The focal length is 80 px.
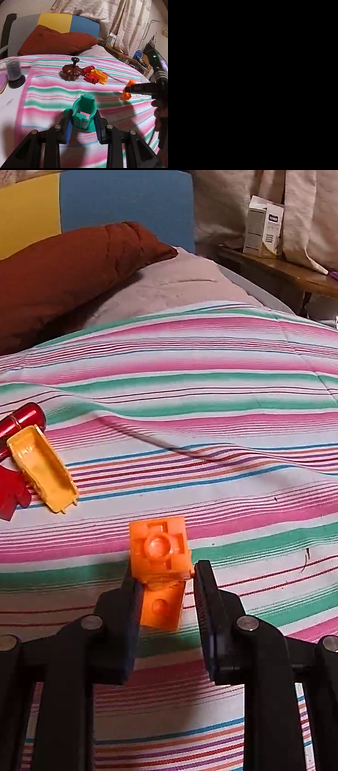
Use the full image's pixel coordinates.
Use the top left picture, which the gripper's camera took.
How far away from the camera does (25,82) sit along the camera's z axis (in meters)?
0.141

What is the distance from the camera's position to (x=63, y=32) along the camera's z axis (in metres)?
0.708

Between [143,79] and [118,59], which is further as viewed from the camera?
[118,59]

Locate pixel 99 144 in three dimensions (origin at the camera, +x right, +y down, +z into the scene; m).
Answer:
(0.027, 0.106, 0.109)

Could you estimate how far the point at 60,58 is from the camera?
0.328 meters

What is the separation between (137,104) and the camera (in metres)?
0.233

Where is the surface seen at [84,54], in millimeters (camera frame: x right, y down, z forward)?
(7, -224, 571)

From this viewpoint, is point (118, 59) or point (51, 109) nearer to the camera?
point (51, 109)

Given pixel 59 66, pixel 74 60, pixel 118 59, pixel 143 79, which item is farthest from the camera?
pixel 118 59

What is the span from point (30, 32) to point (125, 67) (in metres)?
0.966

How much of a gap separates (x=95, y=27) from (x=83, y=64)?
0.795 m

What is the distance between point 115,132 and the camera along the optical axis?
0.200 feet

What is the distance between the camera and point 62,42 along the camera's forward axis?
41.8cm

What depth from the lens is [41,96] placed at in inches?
6.22

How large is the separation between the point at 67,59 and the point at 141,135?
38.5 centimetres

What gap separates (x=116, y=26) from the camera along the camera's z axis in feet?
2.970

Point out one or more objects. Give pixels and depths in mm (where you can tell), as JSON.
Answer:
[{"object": "purple block", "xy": [1, 82]}, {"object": "green plastic holder", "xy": [85, 103], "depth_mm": 115}, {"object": "brown pillow", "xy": [56, 41], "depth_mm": 401}, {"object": "dark jar", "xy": [14, 72]}]

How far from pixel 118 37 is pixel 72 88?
3.794 feet
